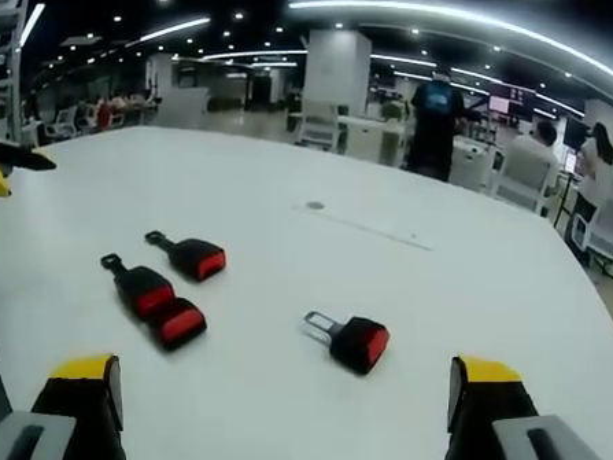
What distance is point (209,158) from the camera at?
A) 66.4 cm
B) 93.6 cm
B)
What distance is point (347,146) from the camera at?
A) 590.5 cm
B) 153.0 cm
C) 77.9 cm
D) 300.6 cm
D)
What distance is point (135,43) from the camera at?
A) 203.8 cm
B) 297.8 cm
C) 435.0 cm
C)
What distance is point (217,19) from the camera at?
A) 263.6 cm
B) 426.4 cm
B)
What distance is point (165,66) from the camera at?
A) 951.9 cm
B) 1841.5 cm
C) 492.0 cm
C)
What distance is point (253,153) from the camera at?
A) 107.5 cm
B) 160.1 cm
A)
